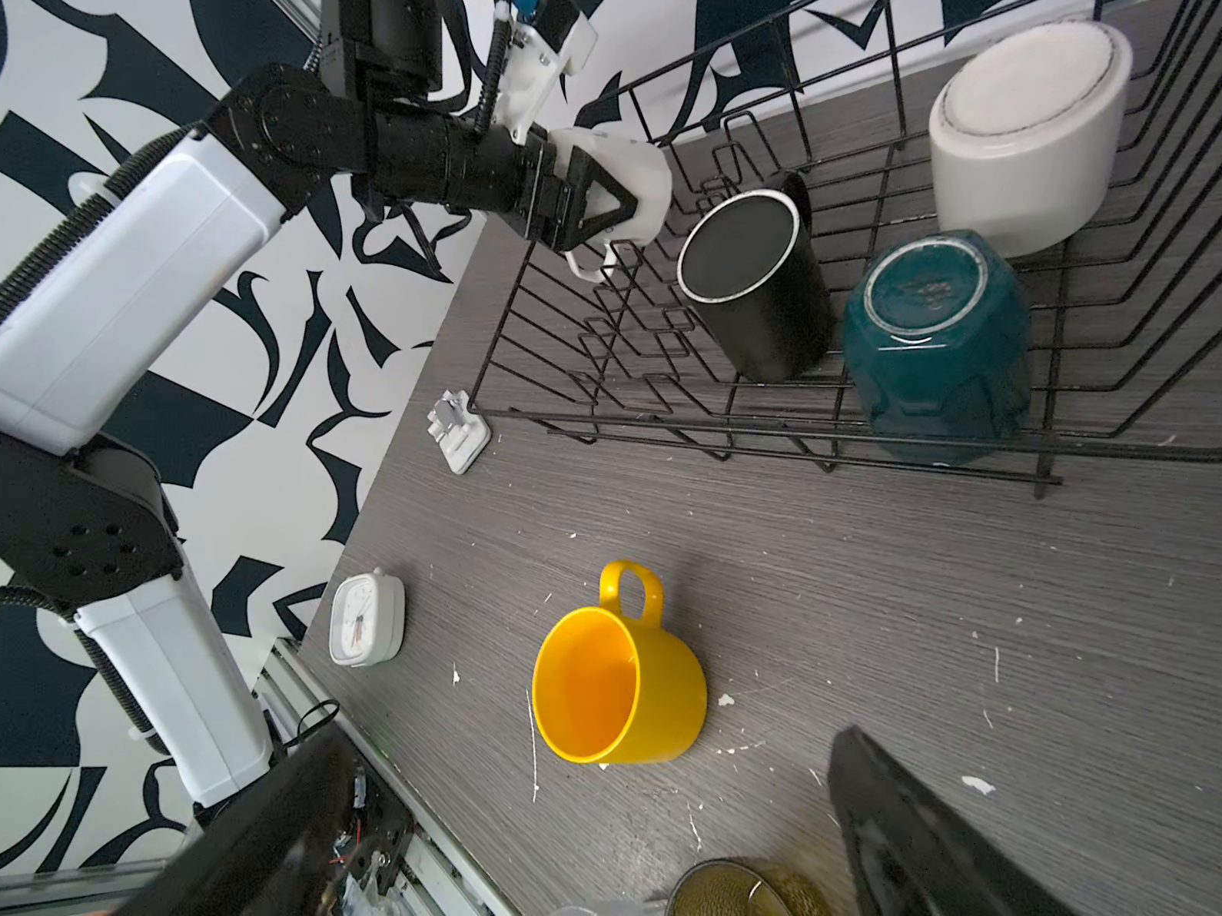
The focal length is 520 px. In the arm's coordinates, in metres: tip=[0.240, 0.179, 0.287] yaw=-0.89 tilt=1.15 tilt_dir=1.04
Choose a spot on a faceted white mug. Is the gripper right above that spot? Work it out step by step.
Faceted white mug: at (644, 176)
Spot straight below the gripper: (894, 784)
Gap right in the picture ≈ -0.049 m
Gap up in the picture ≈ 0.417 m
Picture right, in the arm's axes = (cos(yaw), sin(yaw)) = (cos(-0.89), sin(-0.89)) = (0.629, -0.777)
Picture up, in the arm's axes = (-sin(yaw), cos(yaw)) = (0.777, 0.629)
Move = gap right · picture right + gap up · picture up = -0.049 · (0.629, -0.777) + 0.417 · (0.777, 0.629) = (0.293, 0.300) m
New position = tip + move = (0.240, 0.179) + (0.293, 0.300) = (0.533, 0.479) m
Length of the move = √(0.293² + 0.300²) = 0.419 m
Lined up (within 0.02 m)? 0.419 ≥ 0.02, so no
